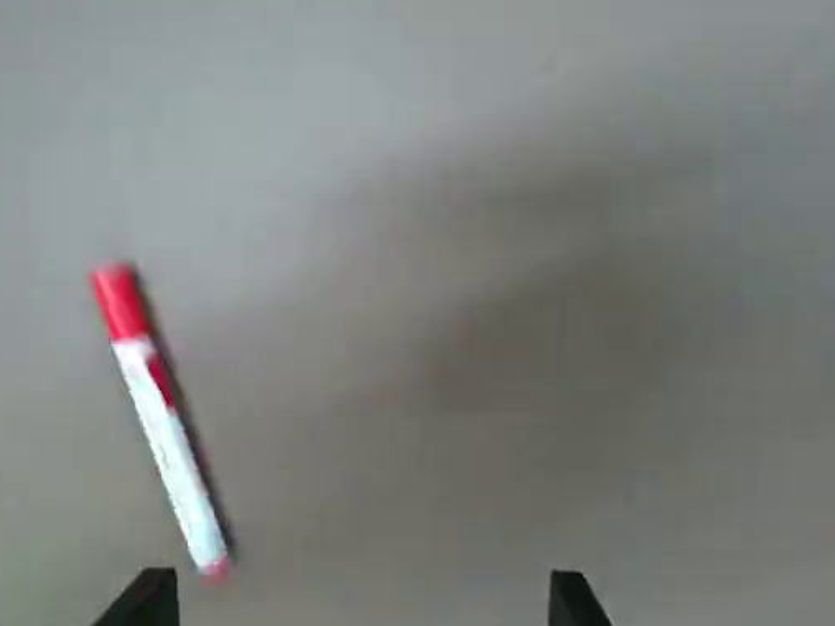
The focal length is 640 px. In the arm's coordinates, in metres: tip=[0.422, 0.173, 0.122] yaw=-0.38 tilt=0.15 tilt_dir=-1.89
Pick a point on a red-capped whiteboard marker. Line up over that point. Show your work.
Red-capped whiteboard marker: pixel (114, 282)
Going straight down, the gripper lands at: (383, 415)
Gap right in the picture ≈ -0.104 m
Gap up in the picture ≈ 0.059 m
Picture right, in the arm's axes = (cos(yaw), sin(yaw)) = (cos(-0.38), sin(-0.38)) = (0.929, -0.371)
Picture up, in the arm's axes = (-sin(yaw), cos(yaw)) = (0.371, 0.929)
Move = gap right · picture right + gap up · picture up = -0.104 · (0.929, -0.371) + 0.059 · (0.371, 0.929) = (-0.075, 0.093) m
Target = tip + move = (0.422, 0.173) + (-0.075, 0.093) = (0.347, 0.266) m
Distance to move = √((-0.075)² + 0.093²) = 0.119 m
Lined up before moving (within 0.02 m)? 0.119 ≥ 0.02, so no
